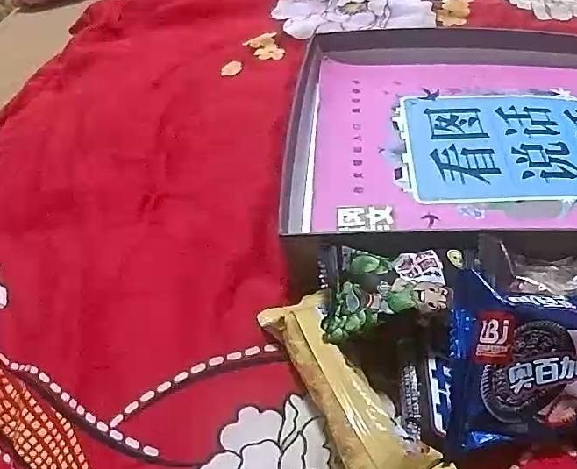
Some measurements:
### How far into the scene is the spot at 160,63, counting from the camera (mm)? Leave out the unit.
464

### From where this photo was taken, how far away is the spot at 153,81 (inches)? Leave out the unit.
17.3

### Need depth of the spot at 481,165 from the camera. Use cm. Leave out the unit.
31.1

